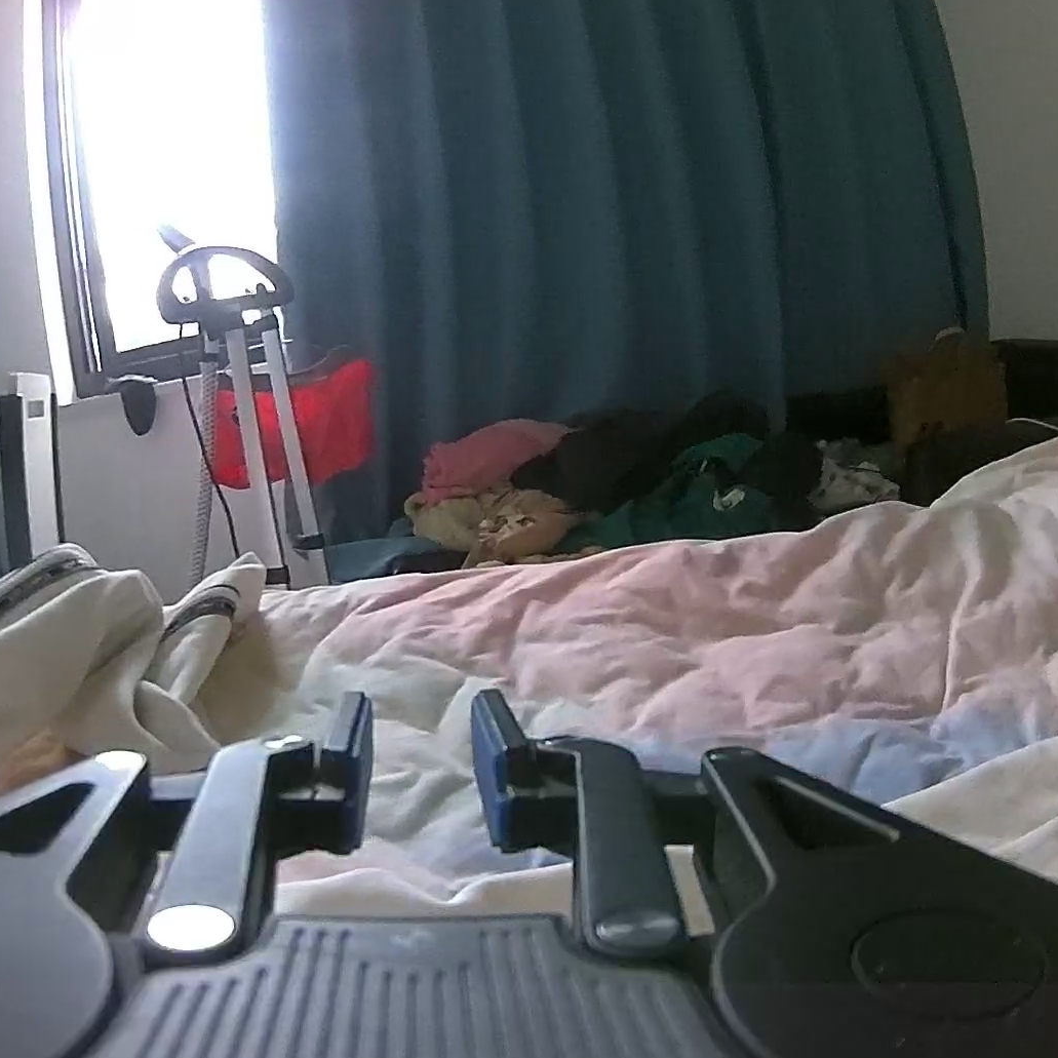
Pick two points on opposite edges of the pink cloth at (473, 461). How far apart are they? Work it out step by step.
Actual size ~ 31.6 cm
Endpoints: (423, 480), (566, 429)
Size in the image = sqrt((566 - 423)**2 + (480 - 429)**2) = 152 px
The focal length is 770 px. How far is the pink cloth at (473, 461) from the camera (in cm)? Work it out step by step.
Distance = focal length * actual size / size in the image = 770 * 31.6 / 152 = 160.1 cm
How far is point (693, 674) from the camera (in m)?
0.489
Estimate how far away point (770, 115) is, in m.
1.424
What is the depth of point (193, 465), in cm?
184.5
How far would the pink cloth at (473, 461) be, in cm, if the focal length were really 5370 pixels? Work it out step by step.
Distance = focal length * actual size / size in the image = 5370 * 31.6 / 152 = 1116.4 cm
